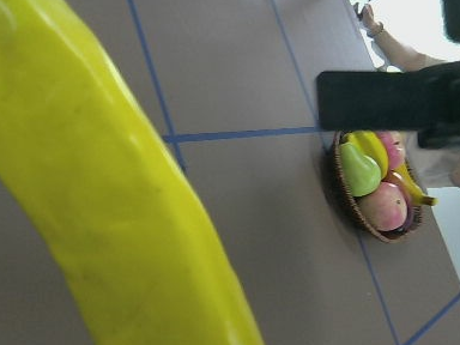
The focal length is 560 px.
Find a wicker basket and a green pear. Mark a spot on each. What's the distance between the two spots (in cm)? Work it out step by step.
Wicker basket: at (345, 199), depth ≈ 94.3 cm
Green pear: at (361, 171), depth ≈ 92.3 cm
Gap in the image plane ≈ 5.1 cm
Depth gap = 94.3 - 92.3 = 2.0 cm
Straight-line distance = √(gap in the image plane² + depth gap²) = √(5.1² + 2.0²) = 5.5 cm
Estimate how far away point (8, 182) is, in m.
0.137
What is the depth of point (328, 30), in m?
1.189
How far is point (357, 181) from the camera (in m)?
0.925
